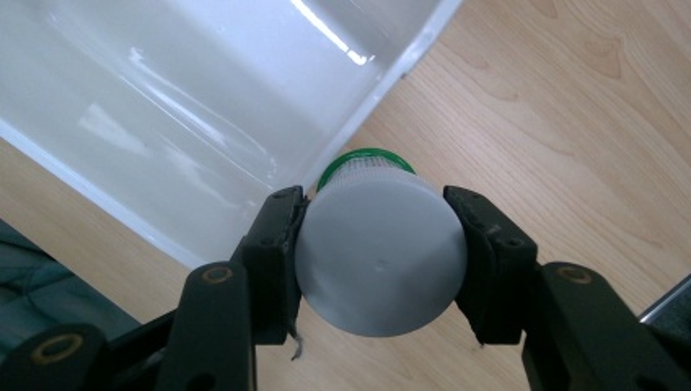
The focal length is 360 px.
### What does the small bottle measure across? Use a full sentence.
Measured across, the small bottle comes to 42 mm.

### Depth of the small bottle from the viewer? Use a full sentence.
From the lens, the small bottle is about 83 mm away.

